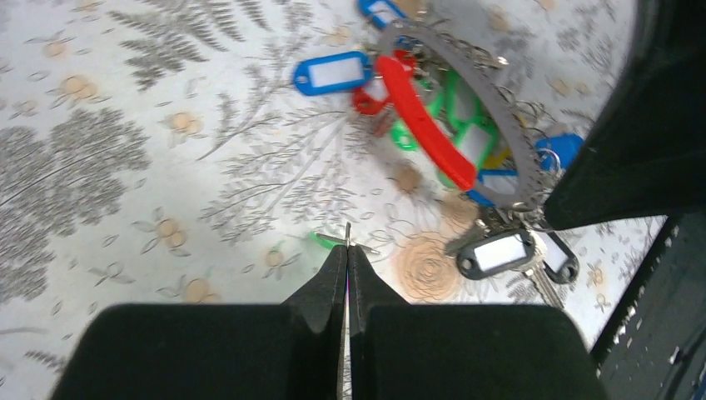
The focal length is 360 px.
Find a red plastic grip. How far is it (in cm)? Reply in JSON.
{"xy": [452, 162], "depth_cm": 17.0}
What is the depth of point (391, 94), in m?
0.182
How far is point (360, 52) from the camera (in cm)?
22.2
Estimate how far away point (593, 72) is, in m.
0.257
